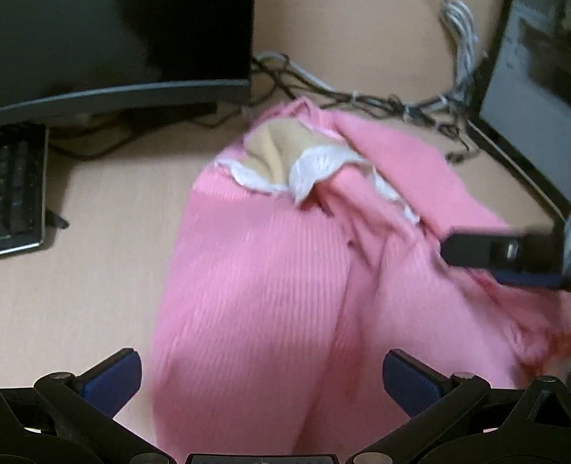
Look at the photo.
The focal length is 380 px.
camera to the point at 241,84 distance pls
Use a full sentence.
The distance from the camera to the point at 241,84 is 28.3 centimeters.

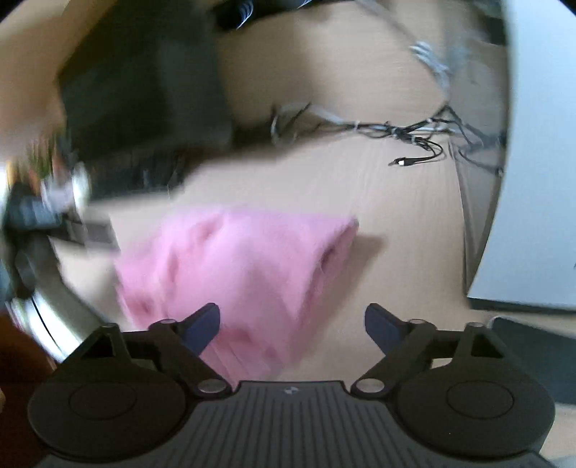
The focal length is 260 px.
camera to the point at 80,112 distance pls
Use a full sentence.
The distance from the camera to the point at 80,112 is 54.0 centimeters.

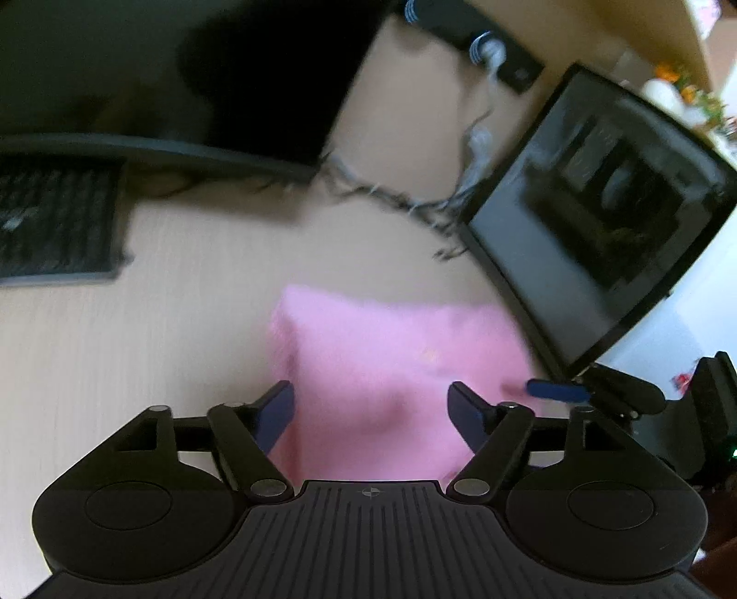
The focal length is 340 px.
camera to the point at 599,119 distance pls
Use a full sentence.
The distance from the camera to the point at 599,119 is 38.3 centimeters.

